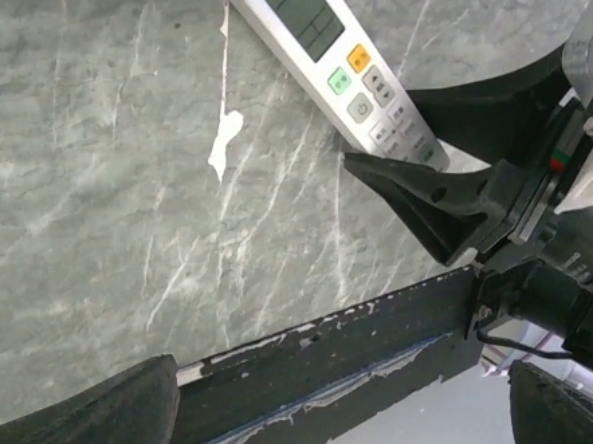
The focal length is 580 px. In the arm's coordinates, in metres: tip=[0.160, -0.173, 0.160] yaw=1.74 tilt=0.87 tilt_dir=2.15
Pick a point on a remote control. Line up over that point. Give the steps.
Remote control: at (293, 7)
Going straight down, the gripper lands at: (78, 204)
Gap right in the image ≈ 0.101 m
Gap up in the image ≈ 0.067 m
Image right, in the arm's axes = (cos(yaw), sin(yaw)) = (cos(1.74), sin(1.74)) = (-0.168, 0.986)
Image up, in the arm's axes = (-sin(yaw), cos(yaw)) = (-0.986, -0.168)
Move = gap right × image right + gap up × image up = 0.101 × (-0.168, 0.986) + 0.067 × (-0.986, -0.168) = (-0.083, 0.088) m
Target = tip + move = (0.160, -0.173) + (-0.083, 0.088) = (0.077, -0.085) m
Length of the move = √((-0.083)² + 0.088²) = 0.121 m
Already lined up (within 0.02 m)? 0.121 ≥ 0.02, so no
